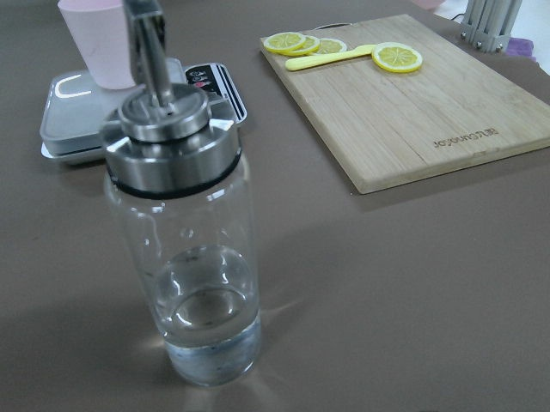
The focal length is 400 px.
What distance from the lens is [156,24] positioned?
124 millimetres

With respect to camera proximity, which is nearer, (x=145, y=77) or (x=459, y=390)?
(x=145, y=77)

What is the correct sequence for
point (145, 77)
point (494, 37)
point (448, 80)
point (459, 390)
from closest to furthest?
1. point (145, 77)
2. point (459, 390)
3. point (448, 80)
4. point (494, 37)

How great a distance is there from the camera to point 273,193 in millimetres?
360

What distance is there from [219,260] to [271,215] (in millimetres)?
168

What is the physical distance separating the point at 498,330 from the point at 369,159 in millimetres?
174

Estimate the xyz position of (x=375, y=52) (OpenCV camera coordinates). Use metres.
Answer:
(0.124, -0.190, 0.496)

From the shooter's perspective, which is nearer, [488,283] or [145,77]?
[145,77]

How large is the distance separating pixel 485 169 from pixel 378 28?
0.305m

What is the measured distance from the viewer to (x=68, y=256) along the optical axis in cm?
31.5

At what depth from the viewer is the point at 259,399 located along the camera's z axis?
23.3 cm

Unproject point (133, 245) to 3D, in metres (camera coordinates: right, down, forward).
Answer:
(-0.059, 0.017, 0.164)

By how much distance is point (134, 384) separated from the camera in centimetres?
24.2

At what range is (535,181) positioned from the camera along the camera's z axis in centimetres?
35.9

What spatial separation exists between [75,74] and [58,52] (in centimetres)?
18.6

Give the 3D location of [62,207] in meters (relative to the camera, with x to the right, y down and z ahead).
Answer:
(-0.191, 0.002, 0.356)

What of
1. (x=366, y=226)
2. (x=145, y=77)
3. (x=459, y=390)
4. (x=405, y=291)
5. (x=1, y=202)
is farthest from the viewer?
(x=1, y=202)

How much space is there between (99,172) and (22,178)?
0.241ft

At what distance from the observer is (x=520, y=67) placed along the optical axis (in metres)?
0.501

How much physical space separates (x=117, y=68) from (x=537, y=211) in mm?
413

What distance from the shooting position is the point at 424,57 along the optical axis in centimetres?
50.4

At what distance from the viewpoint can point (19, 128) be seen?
1.479ft

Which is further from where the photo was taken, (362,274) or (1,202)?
(1,202)
